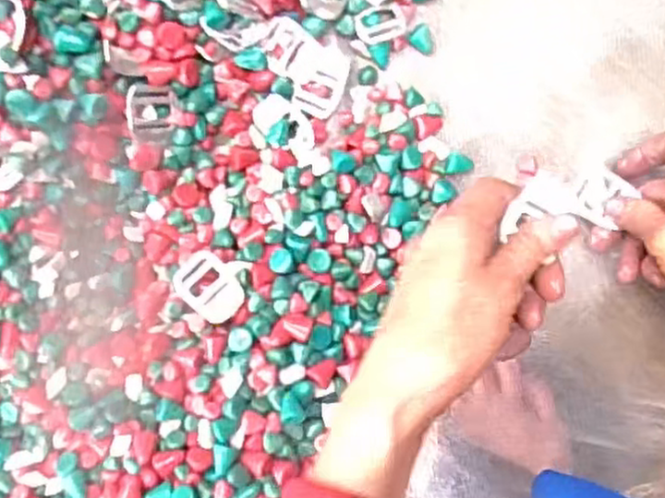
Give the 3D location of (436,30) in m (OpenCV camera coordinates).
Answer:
(0.064, -0.134, 0.444)

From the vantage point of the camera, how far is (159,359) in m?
0.421

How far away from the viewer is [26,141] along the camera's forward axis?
1.323 feet

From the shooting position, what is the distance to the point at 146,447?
0.407 meters

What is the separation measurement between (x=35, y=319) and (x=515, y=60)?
1.076ft

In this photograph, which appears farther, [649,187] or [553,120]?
[553,120]

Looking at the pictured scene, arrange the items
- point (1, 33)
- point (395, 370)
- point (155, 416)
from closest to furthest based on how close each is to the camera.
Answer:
1. point (395, 370)
2. point (1, 33)
3. point (155, 416)

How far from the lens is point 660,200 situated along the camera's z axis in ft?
1.317

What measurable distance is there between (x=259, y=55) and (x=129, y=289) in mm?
158

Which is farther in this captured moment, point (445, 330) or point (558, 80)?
point (558, 80)

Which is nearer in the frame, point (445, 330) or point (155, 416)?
point (445, 330)

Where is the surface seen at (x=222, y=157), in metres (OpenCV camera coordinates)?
(-0.067, -0.056, 0.442)

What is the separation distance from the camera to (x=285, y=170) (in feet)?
1.399

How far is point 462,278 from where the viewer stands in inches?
11.81

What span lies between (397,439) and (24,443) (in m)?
0.256

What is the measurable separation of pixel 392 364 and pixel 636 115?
0.849ft

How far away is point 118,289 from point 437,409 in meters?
0.226

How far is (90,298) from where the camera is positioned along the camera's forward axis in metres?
0.430

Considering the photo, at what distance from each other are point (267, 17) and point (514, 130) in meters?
0.167

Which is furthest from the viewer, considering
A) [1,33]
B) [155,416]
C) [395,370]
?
[155,416]

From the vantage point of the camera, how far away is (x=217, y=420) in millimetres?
402

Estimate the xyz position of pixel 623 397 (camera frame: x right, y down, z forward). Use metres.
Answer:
(0.167, 0.086, 0.415)

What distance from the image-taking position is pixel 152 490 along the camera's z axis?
15.75 inches
